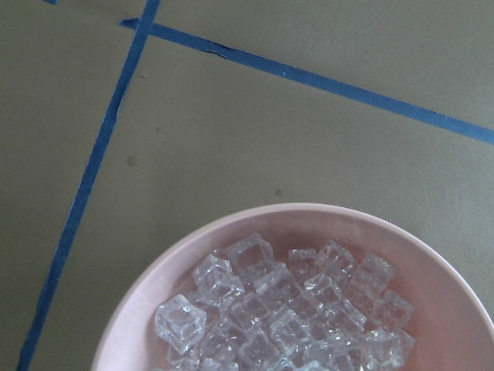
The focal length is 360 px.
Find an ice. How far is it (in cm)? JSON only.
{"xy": [179, 321], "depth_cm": 21.8}
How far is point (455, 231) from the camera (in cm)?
27.1
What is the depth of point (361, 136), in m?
0.274
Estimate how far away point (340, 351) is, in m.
0.217
